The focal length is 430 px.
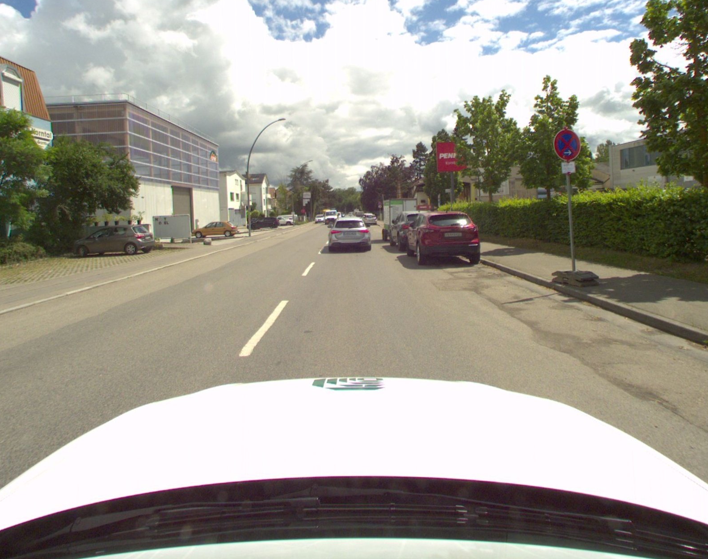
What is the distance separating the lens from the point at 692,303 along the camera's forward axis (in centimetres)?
646

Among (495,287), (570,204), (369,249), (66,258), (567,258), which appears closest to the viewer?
(495,287)

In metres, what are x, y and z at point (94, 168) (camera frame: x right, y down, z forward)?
(-14.23, -5.96, 22.66)

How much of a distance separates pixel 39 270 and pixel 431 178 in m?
32.5

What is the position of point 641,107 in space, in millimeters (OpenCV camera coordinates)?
(5935, -3512, 8724)

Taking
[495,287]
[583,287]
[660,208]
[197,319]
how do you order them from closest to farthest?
[197,319] < [583,287] < [495,287] < [660,208]

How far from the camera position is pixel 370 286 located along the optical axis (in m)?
9.61

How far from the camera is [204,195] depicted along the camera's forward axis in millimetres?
54961

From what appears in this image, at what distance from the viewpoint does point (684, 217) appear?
30.2ft

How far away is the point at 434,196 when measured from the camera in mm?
42530

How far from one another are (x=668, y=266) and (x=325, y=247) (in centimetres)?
1427

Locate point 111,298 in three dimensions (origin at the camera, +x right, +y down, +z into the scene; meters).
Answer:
(-5.20, 0.37, 9.25)

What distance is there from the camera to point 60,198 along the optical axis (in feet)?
73.1

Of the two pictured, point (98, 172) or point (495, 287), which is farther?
point (98, 172)

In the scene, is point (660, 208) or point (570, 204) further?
point (570, 204)

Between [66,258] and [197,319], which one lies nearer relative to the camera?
[197,319]

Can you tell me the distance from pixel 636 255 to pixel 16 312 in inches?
534

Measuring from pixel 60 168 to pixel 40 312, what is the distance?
57.6 ft

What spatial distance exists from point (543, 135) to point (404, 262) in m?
6.78

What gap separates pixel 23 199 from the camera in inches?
713

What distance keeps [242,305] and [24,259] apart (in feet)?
59.9

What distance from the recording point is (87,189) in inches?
879

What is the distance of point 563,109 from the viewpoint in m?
14.7
